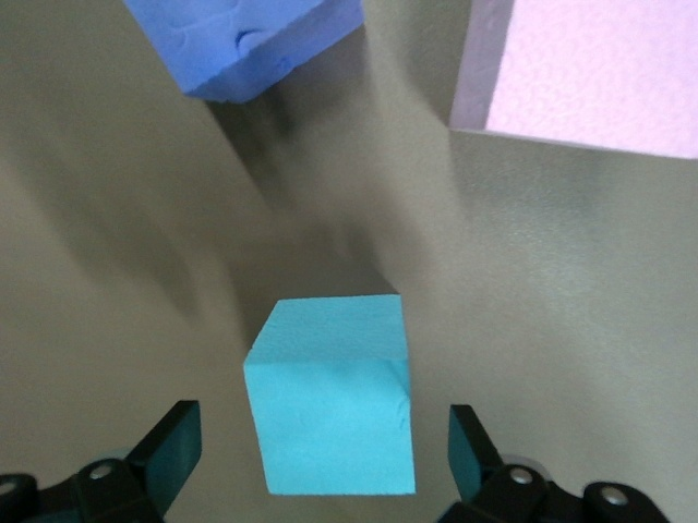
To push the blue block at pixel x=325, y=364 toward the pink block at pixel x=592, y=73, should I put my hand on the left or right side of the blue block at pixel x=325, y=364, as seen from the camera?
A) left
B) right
A
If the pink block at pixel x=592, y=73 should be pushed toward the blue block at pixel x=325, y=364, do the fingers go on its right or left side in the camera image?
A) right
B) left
A
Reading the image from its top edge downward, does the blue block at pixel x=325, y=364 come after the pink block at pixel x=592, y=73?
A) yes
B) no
A
